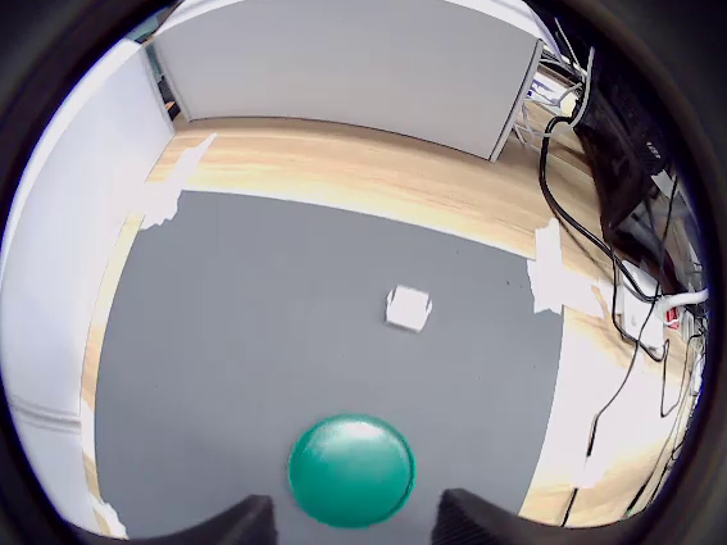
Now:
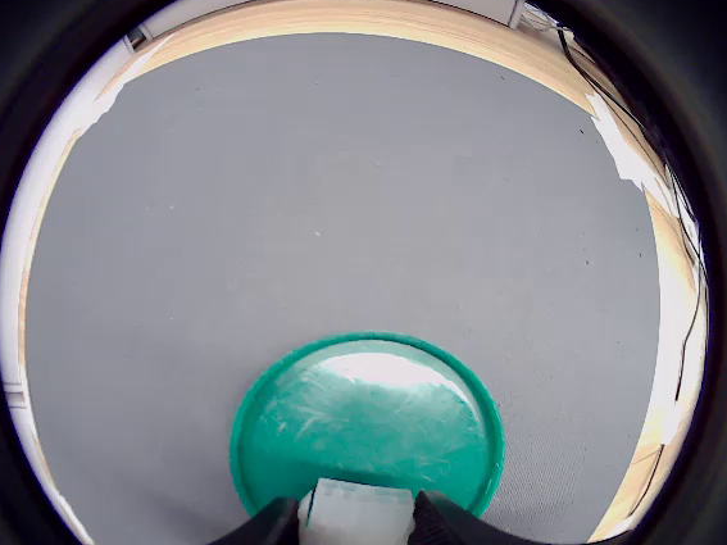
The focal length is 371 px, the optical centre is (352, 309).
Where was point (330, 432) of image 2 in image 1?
[337, 451]
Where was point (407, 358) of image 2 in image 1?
[371, 423]
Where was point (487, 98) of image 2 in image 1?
[437, 275]
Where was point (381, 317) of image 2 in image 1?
[362, 405]
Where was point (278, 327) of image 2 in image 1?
[316, 406]
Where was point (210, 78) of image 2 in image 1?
[266, 239]
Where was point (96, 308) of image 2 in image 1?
[203, 384]
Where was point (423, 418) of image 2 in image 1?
[378, 448]
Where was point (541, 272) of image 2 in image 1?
[444, 385]
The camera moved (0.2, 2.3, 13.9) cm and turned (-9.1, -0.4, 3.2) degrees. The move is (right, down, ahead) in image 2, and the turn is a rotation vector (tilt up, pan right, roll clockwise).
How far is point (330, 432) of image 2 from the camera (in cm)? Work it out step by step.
In image 1: (337, 451)
Lens distortion: too large to triangulate
Estimated depth ≈ 10.0 cm
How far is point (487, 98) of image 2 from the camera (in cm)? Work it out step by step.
In image 1: (437, 275)
Lens distortion: too large to triangulate
Estimated depth ≈ 11.7 cm
